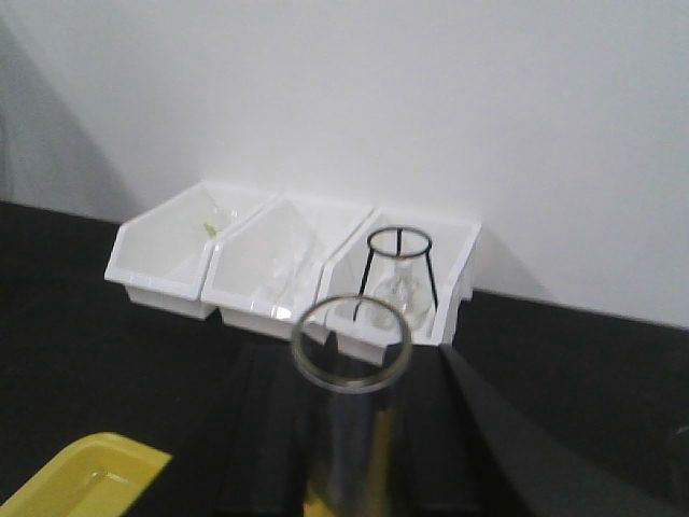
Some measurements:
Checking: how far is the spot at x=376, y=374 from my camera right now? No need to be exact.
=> 86 mm.
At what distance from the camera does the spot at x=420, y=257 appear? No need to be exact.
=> 655 mm.
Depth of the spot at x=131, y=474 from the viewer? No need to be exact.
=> 516 mm.
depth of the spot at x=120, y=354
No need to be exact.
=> 687 mm.
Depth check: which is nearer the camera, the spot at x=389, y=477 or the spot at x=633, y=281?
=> The spot at x=389, y=477.
